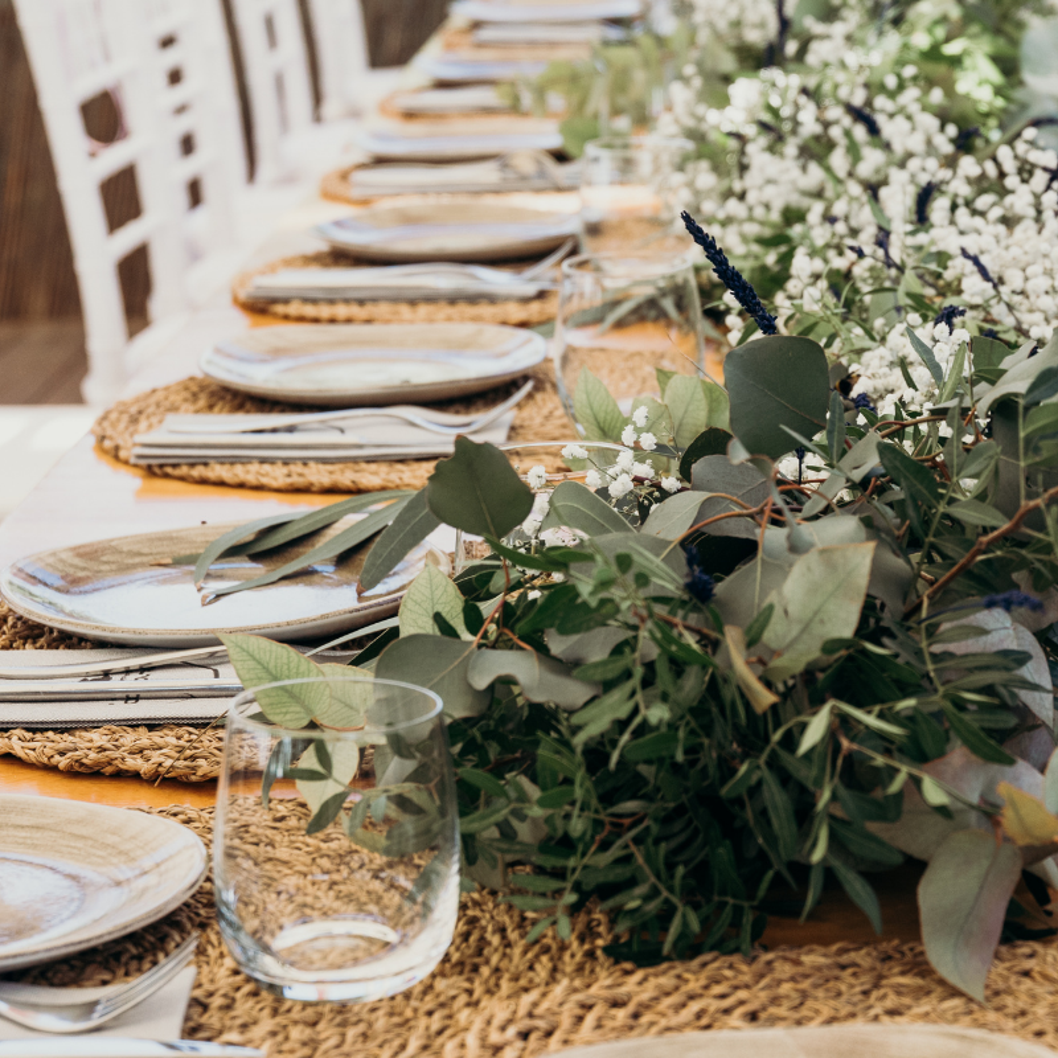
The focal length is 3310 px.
The drinking glass at (x=335, y=839) — how wide is it in reality? About 0.09 metres across.
